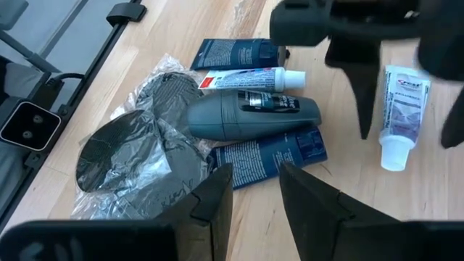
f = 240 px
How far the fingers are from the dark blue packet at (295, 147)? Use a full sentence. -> The separation between the fingertips and the dark blue packet at (295, 147) measures 79 mm.
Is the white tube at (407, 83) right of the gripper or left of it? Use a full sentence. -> The lateral correction needed for the white tube at (407, 83) is to the right.
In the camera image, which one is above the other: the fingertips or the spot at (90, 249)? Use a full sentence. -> The fingertips appear above the spot at (90, 249) in the camera image.
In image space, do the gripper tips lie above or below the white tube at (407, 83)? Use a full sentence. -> The gripper tips appear below the white tube at (407, 83) in the picture.
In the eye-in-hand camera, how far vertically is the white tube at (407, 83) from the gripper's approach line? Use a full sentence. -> In the wrist camera image, the vertical offset of the white tube at (407, 83) from the gripper's pointing line is 25 mm up.
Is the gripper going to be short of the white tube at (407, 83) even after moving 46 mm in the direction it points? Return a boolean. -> true
